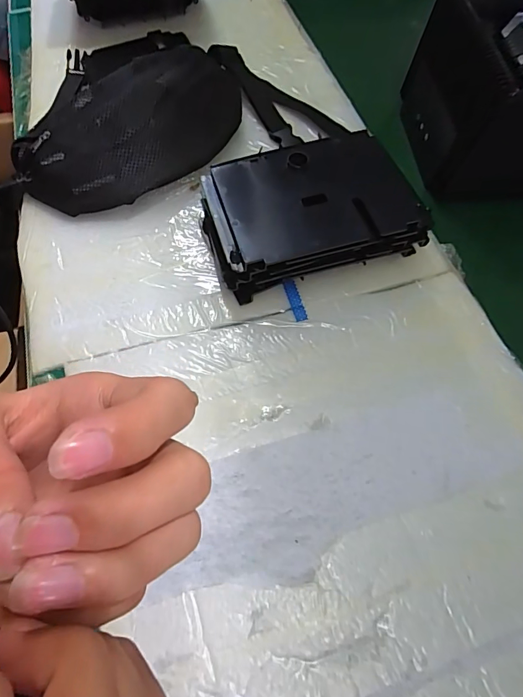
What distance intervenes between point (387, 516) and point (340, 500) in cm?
3.7

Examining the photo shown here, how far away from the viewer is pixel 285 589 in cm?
31.7

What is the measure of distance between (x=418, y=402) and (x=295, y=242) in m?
0.174

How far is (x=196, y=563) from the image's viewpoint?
12.64 inches

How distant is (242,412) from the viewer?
0.363 m

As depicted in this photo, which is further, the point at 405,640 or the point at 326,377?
the point at 326,377

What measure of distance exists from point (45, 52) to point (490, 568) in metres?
0.795

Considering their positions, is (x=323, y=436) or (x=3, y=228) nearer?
(x=323, y=436)

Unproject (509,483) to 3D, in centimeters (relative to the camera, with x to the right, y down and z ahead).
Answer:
(19.3, 10.4, 35.4)

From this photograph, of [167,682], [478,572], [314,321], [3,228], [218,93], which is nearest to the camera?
[167,682]

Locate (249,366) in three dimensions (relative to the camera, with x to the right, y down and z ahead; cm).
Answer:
(-1.3, 1.5, 38.0)

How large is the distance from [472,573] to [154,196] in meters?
0.453

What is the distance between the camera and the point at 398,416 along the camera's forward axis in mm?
368

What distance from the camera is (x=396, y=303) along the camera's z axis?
16.30 inches

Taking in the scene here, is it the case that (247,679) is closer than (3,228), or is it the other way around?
(247,679)

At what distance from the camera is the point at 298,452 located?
354 millimetres

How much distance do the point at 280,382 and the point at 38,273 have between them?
0.894ft

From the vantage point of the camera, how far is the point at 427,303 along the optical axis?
16.35 inches

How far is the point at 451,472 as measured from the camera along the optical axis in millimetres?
355

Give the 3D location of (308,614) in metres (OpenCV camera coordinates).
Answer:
(0.031, 0.187, 0.312)

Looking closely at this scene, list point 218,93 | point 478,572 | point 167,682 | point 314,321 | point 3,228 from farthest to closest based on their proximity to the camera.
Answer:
point 3,228 → point 218,93 → point 314,321 → point 478,572 → point 167,682

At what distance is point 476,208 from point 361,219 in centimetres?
20.1

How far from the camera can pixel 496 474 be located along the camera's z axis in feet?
1.167
